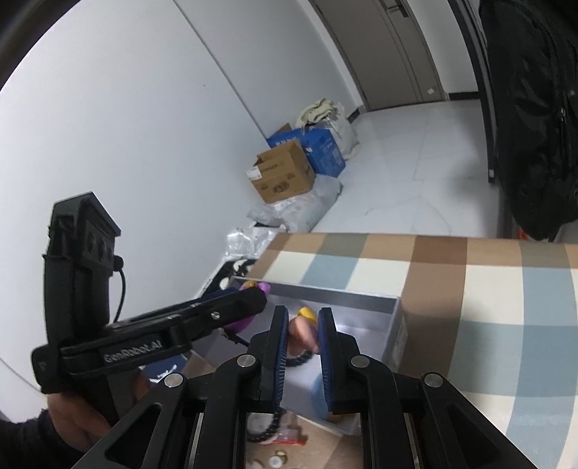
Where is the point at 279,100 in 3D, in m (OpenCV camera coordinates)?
(-0.072, -0.874, 1.386)

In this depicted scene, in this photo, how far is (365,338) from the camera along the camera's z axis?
0.193 metres

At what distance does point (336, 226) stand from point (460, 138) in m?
0.975

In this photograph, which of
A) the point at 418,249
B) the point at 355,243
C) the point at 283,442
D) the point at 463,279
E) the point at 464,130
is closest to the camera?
the point at 283,442

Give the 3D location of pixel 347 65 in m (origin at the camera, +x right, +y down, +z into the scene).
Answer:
(0.531, -1.660, 1.870)

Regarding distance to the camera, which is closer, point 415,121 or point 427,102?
point 415,121

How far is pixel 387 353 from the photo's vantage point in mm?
127

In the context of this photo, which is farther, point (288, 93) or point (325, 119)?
point (288, 93)

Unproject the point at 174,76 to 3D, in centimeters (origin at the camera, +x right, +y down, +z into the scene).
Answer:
(-55.0, -76.1, 86.4)

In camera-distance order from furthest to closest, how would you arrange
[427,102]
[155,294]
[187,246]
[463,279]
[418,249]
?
[427,102] > [187,246] > [155,294] > [418,249] > [463,279]

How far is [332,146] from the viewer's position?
1.307m

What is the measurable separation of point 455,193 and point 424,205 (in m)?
0.160

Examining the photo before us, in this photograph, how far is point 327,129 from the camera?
1274mm

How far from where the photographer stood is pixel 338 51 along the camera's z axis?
1783 millimetres

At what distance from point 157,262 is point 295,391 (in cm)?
90.8

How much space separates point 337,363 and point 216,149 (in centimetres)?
117.3

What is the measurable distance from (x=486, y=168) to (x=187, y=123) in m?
1.401

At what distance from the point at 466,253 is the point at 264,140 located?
1282mm

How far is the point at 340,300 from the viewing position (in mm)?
183

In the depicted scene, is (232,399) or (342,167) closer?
(232,399)

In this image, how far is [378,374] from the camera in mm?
61

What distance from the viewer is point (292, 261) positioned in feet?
1.085

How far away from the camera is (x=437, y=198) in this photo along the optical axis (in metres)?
0.855
